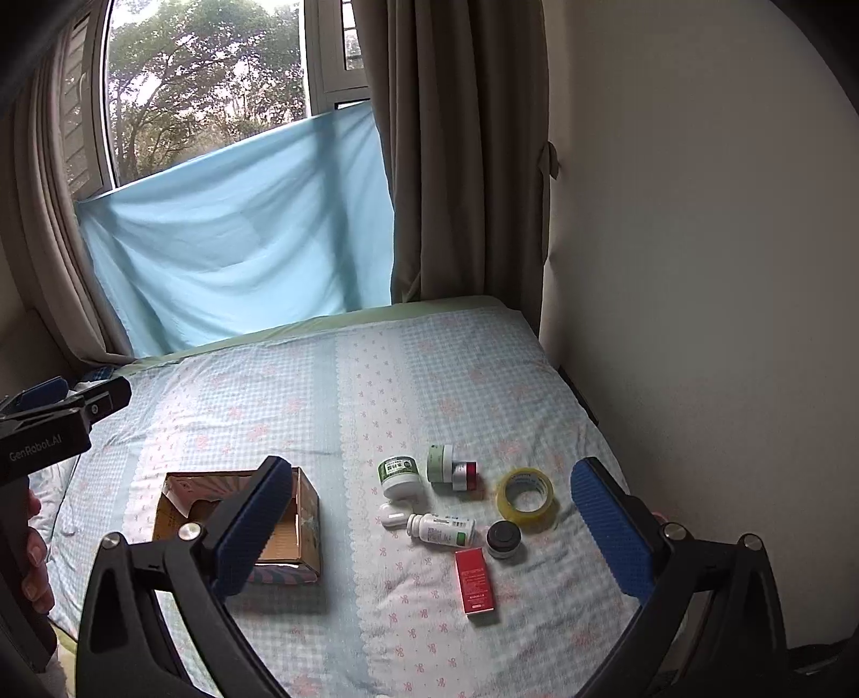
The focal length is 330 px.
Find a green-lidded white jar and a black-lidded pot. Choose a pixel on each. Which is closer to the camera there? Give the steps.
Green-lidded white jar: at (399, 475), depth ≈ 52.5 cm
Black-lidded pot: at (503, 538), depth ≈ 44.5 cm
Comparison: 44.5 < 52.5
Answer: black-lidded pot
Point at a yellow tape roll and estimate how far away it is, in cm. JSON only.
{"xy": [525, 500], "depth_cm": 53.1}
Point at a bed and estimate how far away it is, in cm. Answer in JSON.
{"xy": [376, 387], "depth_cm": 75.9}
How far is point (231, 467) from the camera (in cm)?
60.0
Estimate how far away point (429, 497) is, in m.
0.556
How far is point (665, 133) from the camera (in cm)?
37.3
